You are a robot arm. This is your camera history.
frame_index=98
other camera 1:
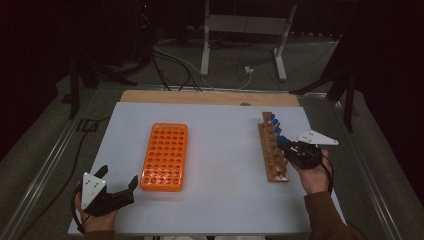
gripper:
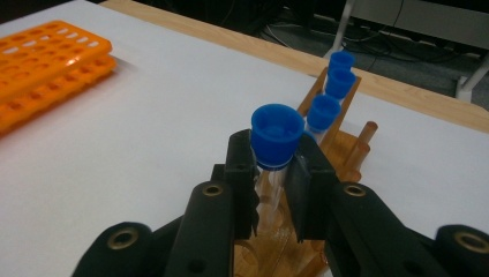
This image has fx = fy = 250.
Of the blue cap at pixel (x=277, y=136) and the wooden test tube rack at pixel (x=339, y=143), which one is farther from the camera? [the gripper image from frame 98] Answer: the wooden test tube rack
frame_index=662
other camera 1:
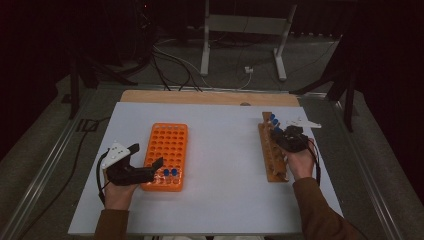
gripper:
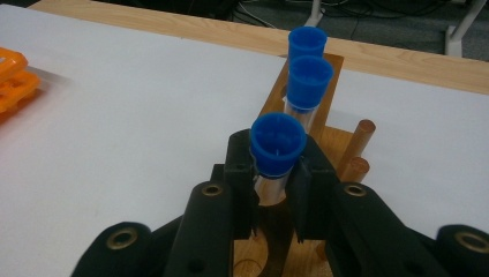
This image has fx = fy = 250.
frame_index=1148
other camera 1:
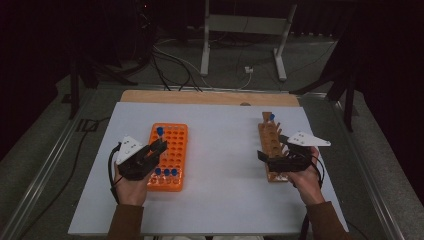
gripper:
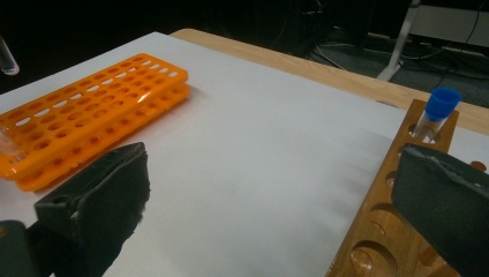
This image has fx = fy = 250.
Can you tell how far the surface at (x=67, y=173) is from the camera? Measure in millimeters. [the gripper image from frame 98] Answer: 250 mm
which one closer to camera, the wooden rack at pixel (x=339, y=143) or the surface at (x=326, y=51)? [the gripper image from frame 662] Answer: the wooden rack at pixel (x=339, y=143)
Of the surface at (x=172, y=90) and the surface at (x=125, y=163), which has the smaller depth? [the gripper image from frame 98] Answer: the surface at (x=125, y=163)
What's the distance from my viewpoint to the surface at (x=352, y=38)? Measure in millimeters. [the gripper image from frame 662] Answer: 1429 mm
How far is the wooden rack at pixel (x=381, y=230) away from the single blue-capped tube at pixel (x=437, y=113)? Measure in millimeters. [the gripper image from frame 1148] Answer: 89 mm
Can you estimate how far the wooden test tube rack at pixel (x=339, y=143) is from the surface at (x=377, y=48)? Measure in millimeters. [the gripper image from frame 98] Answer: 1784 mm
